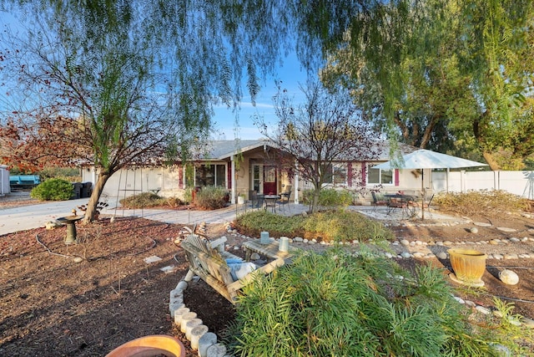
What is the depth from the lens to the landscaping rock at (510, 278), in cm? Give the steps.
Opposite edges: (498, 277), (518, 277)
Real size across the line of sight ≈ 31.8 cm
Size in the image = 518 − 498 = 20 px
Focal length ≈ 280 px
Distance from the camera = focal length × real size / size in the image = 280 × 31.8 / 20 = 445.2 cm
